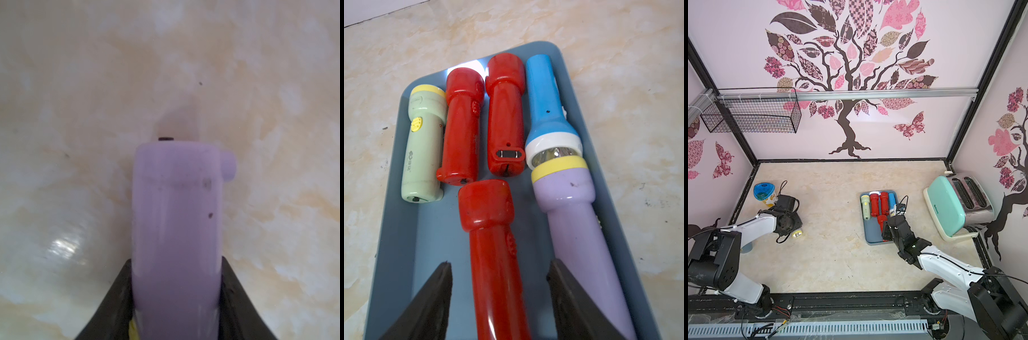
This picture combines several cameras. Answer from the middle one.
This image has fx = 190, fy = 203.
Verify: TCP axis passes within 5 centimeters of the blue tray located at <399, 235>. no
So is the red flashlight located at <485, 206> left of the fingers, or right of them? left
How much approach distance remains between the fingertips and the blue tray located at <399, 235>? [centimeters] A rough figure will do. 7
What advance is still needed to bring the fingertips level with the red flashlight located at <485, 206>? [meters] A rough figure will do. 0.06
